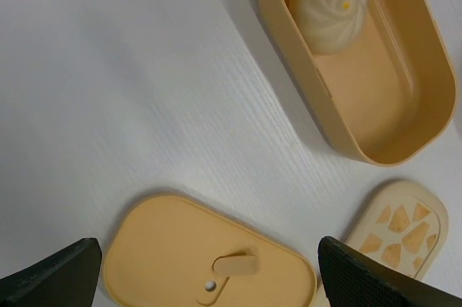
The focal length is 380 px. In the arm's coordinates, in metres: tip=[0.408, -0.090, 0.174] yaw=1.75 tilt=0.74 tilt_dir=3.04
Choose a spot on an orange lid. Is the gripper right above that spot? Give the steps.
Orange lid: at (184, 266)
Where the gripper would land: (160, 191)
Offset right in the picture: about 0.018 m
Offset up in the picture: about -0.062 m
Picture right, in the arm's axes = (cos(yaw), sin(yaw)) = (cos(1.75), sin(1.75)) = (-0.178, 0.984)
Picture up, in the arm's axes = (-sin(yaw), cos(yaw)) = (-0.984, -0.178)
Move = offset right * picture right + offset up * picture up = 0.018 * (-0.178, 0.984) + (-0.062) * (-0.984, -0.178) = (0.058, 0.029) m
Target = tip + move = (0.408, -0.090) + (0.058, 0.029) = (0.466, -0.061) m
Distance to move = sqrt(0.058^2 + 0.029^2) = 0.065 m
Lined up (within 0.02 m)? 0.065 >= 0.02, so no
